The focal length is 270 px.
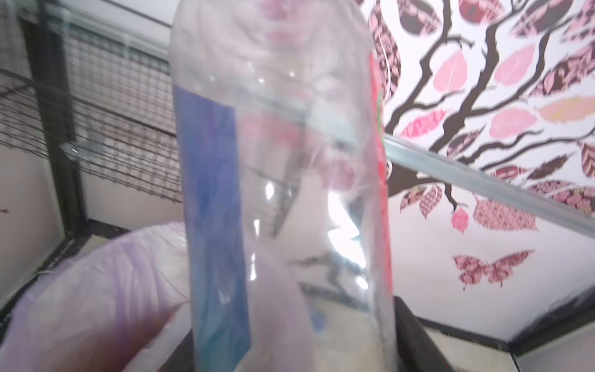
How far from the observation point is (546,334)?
75.8cm

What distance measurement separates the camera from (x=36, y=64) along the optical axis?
1.230ft

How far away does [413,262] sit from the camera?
0.673 metres

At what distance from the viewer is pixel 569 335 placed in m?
0.718

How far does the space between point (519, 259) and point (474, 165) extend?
1.074ft

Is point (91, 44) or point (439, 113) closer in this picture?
point (91, 44)

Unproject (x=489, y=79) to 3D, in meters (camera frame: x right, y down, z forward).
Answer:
(0.282, -0.146, 0.378)

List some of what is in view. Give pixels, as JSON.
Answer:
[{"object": "clear bottle", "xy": [278, 182]}]

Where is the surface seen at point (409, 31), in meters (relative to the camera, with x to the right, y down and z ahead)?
(0.151, -0.196, 0.346)

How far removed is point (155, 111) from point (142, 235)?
22.9 cm

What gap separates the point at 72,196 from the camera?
545 mm

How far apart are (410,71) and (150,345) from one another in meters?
0.415

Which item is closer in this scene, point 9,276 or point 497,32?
point 497,32

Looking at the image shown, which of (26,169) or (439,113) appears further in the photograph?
(26,169)

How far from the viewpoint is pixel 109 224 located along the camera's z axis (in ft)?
2.064

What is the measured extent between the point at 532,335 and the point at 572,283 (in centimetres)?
20.0

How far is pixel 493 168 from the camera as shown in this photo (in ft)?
1.575

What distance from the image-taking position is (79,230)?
1.971 feet
